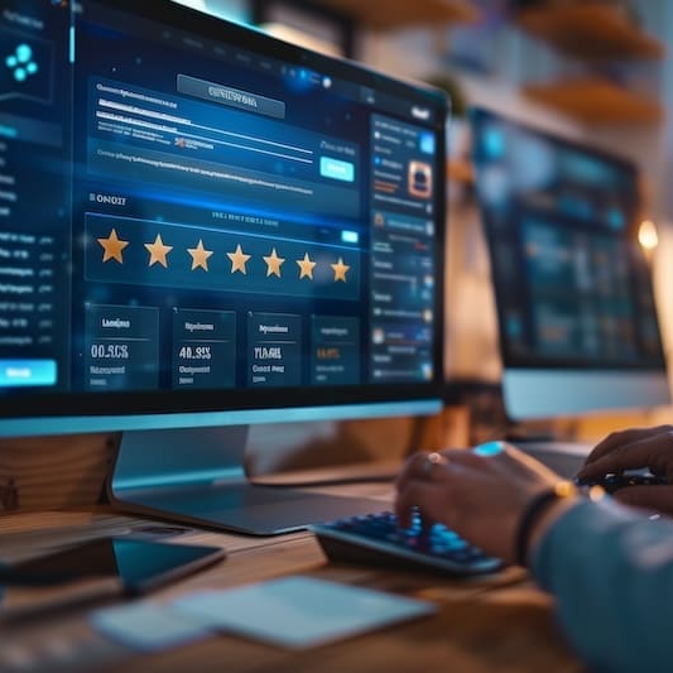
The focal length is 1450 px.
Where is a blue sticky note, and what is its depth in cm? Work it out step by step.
Pixel: (298, 610)
Edge pixels: (172, 605), (432, 610)
Size in pixels = √((432 − 172)² + (610 − 605)²) = 260 px
True size ≈ 16.8 cm
Depth = focal length × true size ÷ size in pixels = 1450 × 16.8 ÷ 260 = 93.7 cm
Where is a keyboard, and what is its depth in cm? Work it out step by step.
Pixel: (402, 544)
Edge pixels: (313, 532), (503, 565)
Size in pixels = √((503 − 313)² + (565 − 532)²) = 193 px
True size ≈ 14.2 cm
Depth = focal length × true size ÷ size in pixels = 1450 × 14.2 ÷ 193 = 106.7 cm
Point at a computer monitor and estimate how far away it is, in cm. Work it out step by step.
Pixel: (566, 273)
Edge pixels: (525, 126), (601, 409)
Size in pixels = √((601 − 525)² + (409 − 126)²) = 293 px
True size ≈ 40.1 cm
Depth = focal length × true size ÷ size in pixels = 1450 × 40.1 ÷ 293 = 198.4 cm
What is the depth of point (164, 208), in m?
1.24
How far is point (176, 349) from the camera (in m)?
1.25
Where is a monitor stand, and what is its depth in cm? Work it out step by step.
Pixel: (214, 484)
Edge pixels: (115, 461), (388, 506)
Size in pixels = √((388 − 115)² + (506 − 461)²) = 277 px
True size ≈ 25.7 cm
Depth = focal length × true size ÷ size in pixels = 1450 × 25.7 ÷ 277 = 134.5 cm
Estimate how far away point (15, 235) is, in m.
1.12
